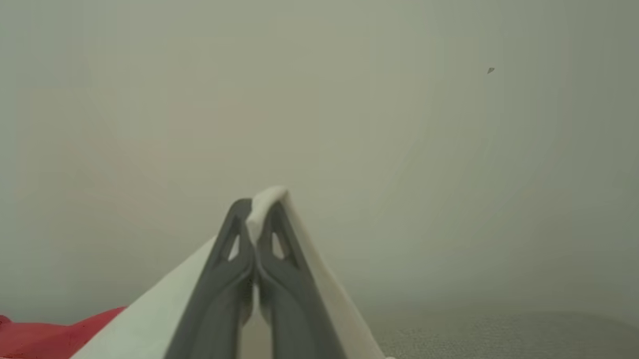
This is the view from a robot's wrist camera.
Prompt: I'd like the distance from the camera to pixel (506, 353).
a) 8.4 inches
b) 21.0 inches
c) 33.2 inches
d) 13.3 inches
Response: d)

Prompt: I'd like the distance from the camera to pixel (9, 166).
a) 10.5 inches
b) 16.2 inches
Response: b)

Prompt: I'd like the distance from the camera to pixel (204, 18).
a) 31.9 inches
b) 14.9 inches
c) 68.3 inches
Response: b)

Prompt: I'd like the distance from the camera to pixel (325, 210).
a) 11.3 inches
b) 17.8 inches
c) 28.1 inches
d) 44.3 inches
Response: b)

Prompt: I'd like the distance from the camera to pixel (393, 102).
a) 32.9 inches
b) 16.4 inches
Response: b)

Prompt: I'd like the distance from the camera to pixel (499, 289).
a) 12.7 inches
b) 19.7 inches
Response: b)

